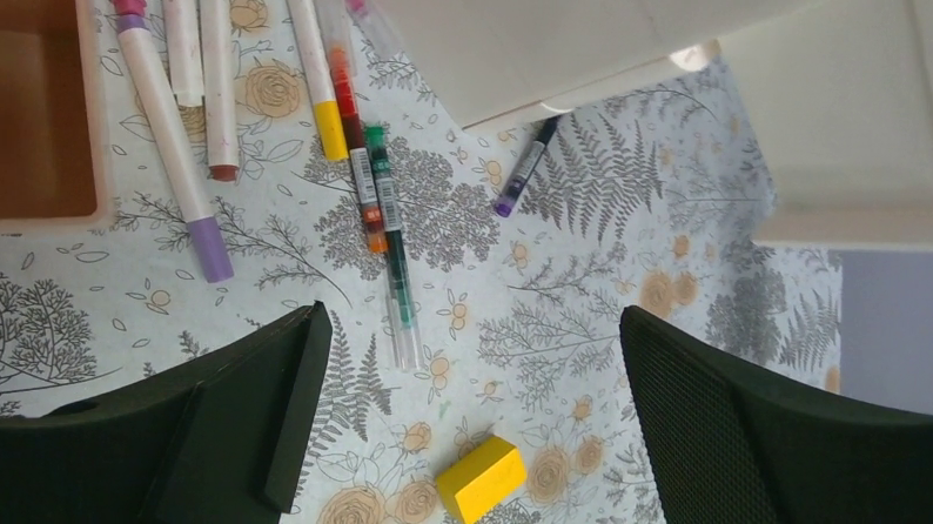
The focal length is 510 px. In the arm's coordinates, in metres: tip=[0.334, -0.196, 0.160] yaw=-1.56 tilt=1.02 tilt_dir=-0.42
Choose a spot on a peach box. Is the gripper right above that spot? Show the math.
Peach box: pixel (42, 113)
Going straight down, the gripper lands at: (319, 284)
Error right in the picture ≈ -0.115 m
Error up in the picture ≈ 0.075 m
Picture right, in the arm's axes = (cos(yaw), sin(yaw)) = (cos(-1.56), sin(-1.56)) = (0.011, -1.000)
Picture up, in the arm's axes = (-sin(yaw), cos(yaw)) = (1.000, 0.011)
Move = error right × picture right + error up × picture up = -0.115 × (0.011, -1.000) + 0.075 × (1.000, 0.011) = (0.074, 0.116) m
Goal = tip + move = (0.334, -0.196) + (0.074, 0.116) = (0.408, -0.080) m
Distance to move = √(0.074² + 0.116²) = 0.138 m
Lined up (within 0.02 m)? 0.138 ≥ 0.02, so no
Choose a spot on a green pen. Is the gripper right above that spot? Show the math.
Green pen: pixel (398, 300)
Going straight down, the gripper lands at: (319, 284)
Error right in the picture ≈ 0.043 m
Error up in the picture ≈ -0.009 m
Picture right, in the arm's axes = (cos(yaw), sin(yaw)) = (cos(-1.56), sin(-1.56)) = (0.011, -1.000)
Picture up, in the arm's axes = (-sin(yaw), cos(yaw)) = (1.000, 0.011)
Move = error right × picture right + error up × picture up = 0.043 × (0.011, -1.000) + (-0.009) × (1.000, 0.011) = (-0.009, -0.043) m
Goal = tip + move = (0.334, -0.196) + (-0.009, -0.043) = (0.325, -0.239) m
Distance to move = √((-0.009)² + (-0.043)²) = 0.044 m
Lined up (within 0.02 m)? 0.044 ≥ 0.02, so no
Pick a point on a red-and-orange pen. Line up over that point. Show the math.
Red-and-orange pen: pixel (329, 4)
Going straight down, the gripper lands at: (319, 284)
Error right in the picture ≈ 0.002 m
Error up in the picture ≈ 0.151 m
Picture right, in the arm's axes = (cos(yaw), sin(yaw)) = (cos(-1.56), sin(-1.56)) = (0.011, -1.000)
Picture up, in the arm's axes = (-sin(yaw), cos(yaw)) = (1.000, 0.011)
Move = error right × picture right + error up × picture up = 0.002 × (0.011, -1.000) + 0.151 × (1.000, 0.011) = (0.151, 0.000) m
Goal = tip + move = (0.334, -0.196) + (0.151, 0.000) = (0.485, -0.196) m
Distance to move = √(0.151² + 0.000²) = 0.151 m
Lined up to begin with (within 0.02 m)? 0.151 ≥ 0.02, so no
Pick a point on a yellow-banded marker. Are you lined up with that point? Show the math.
Yellow-banded marker: pixel (313, 37)
Going straight down, the gripper lands at: (319, 284)
Error right in the picture ≈ -0.008 m
Error up in the picture ≈ 0.130 m
Picture right, in the arm's axes = (cos(yaw), sin(yaw)) = (cos(-1.56), sin(-1.56)) = (0.011, -1.000)
Picture up, in the arm's axes = (-sin(yaw), cos(yaw)) = (1.000, 0.011)
Move = error right × picture right + error up × picture up = -0.008 × (0.011, -1.000) + 0.130 × (1.000, 0.011) = (0.130, 0.009) m
Goal = tip + move = (0.334, -0.196) + (0.130, 0.009) = (0.464, -0.187) m
Distance to move = √(0.130² + 0.009²) = 0.130 m
Lined up (within 0.02 m)? 0.130 ≥ 0.02, so no
